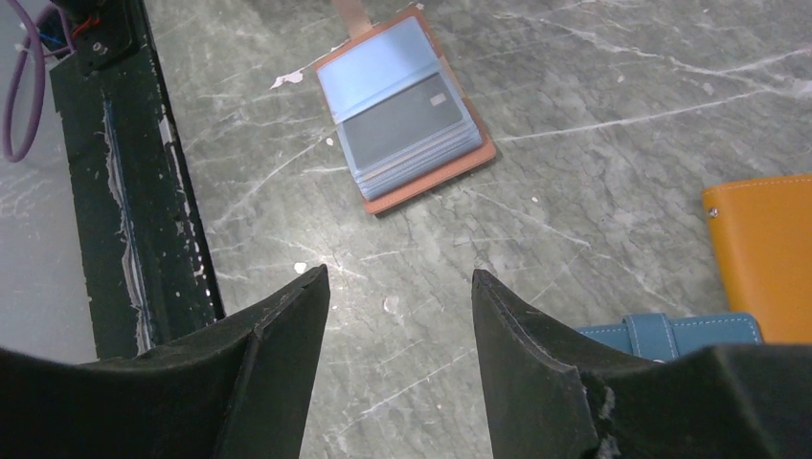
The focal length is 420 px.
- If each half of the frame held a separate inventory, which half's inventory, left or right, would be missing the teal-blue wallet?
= left
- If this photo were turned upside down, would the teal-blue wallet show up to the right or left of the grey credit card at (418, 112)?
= left
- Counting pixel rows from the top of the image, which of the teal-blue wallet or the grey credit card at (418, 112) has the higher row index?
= the teal-blue wallet
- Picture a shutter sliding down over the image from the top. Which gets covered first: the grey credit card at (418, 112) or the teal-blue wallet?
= the grey credit card
